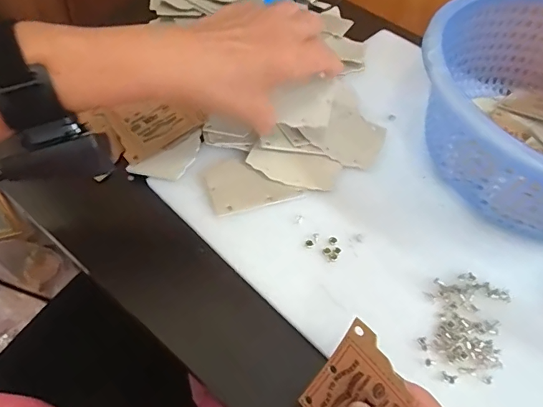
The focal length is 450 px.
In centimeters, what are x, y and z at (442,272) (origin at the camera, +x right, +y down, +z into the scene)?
(14.1, 5.7, 37.6)

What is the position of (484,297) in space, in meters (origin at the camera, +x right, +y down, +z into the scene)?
(0.170, 0.075, 0.366)

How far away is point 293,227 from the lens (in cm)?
38.7

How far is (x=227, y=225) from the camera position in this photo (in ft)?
1.250

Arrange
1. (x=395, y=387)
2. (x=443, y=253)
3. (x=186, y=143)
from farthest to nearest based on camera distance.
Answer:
(x=186, y=143), (x=443, y=253), (x=395, y=387)

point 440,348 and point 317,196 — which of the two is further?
point 317,196

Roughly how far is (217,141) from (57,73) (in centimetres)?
17.8

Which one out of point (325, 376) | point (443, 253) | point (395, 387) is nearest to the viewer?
point (395, 387)

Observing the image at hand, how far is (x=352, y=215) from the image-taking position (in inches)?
15.89

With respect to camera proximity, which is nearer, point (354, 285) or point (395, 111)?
point (354, 285)

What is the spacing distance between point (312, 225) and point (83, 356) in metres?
0.529

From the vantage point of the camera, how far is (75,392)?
2.322ft

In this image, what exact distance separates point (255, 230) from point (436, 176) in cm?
19.2

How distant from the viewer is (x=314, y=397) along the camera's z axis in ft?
0.959

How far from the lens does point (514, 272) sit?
39.1 centimetres

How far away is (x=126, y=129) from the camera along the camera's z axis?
42.6cm

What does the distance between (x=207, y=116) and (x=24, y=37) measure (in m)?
0.195

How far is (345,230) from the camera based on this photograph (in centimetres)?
39.2

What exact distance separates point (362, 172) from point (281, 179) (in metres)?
0.081

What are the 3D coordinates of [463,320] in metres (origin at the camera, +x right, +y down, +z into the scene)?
(0.147, 0.090, 0.351)

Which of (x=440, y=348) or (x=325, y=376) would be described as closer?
(x=325, y=376)

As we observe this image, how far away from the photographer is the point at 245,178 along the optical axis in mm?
408

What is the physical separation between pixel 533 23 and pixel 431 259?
28.8cm
